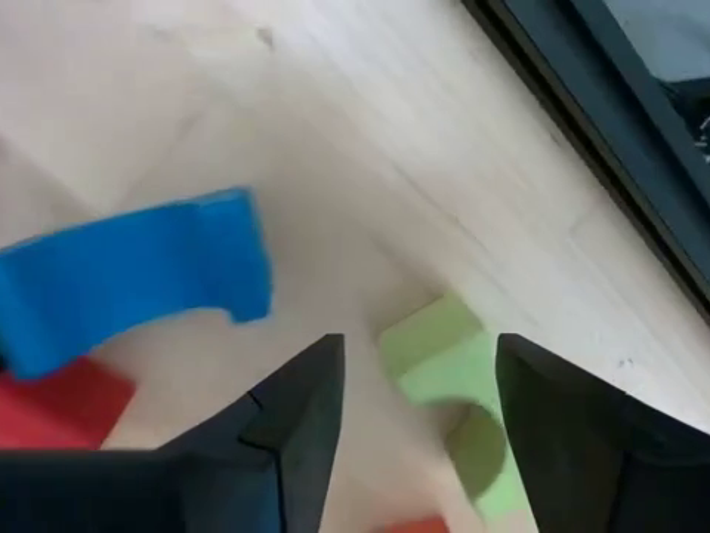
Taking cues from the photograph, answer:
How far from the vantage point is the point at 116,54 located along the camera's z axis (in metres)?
0.12

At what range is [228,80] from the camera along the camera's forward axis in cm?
12.6

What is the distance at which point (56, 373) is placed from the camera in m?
0.13

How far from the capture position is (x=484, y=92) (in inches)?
5.22

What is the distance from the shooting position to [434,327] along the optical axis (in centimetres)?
14.1

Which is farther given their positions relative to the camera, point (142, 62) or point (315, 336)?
point (315, 336)

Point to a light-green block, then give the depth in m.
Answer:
(435, 356), 0.131 m

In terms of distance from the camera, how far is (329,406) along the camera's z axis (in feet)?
0.28

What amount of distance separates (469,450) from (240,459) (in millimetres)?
115

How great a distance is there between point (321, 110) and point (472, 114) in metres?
0.04

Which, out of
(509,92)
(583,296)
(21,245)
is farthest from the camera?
(583,296)

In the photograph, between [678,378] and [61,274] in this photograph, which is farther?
[678,378]

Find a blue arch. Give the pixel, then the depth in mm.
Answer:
[122,289], 122 mm

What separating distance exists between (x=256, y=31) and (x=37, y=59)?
54 millimetres

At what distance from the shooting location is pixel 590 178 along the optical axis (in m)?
0.14

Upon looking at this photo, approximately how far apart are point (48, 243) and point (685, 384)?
0.21 m

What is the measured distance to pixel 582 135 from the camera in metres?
0.14

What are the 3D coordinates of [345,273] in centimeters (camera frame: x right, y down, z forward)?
(-0.3, 0.2, 14.4)

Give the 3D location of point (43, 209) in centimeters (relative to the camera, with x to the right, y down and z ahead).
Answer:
(-8.3, -1.5, 13.0)
